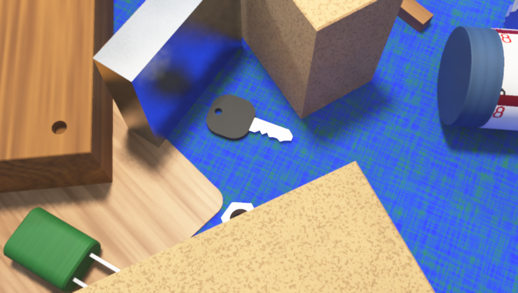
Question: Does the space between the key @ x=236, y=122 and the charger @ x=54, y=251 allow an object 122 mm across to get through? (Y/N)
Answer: N

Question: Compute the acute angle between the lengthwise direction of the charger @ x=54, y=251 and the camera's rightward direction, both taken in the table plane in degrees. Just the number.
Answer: 29

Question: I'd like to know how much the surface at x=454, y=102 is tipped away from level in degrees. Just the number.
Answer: 90

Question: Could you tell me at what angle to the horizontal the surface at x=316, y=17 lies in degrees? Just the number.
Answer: 0

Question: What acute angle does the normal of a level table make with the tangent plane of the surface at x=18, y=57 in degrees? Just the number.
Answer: 90

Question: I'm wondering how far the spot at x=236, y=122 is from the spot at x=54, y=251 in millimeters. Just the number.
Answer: 108

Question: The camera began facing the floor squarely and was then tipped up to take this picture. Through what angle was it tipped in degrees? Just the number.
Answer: 24

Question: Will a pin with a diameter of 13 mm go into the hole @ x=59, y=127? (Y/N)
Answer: N

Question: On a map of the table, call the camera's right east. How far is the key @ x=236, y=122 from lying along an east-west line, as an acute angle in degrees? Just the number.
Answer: 22

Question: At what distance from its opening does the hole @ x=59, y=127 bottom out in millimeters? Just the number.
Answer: 5

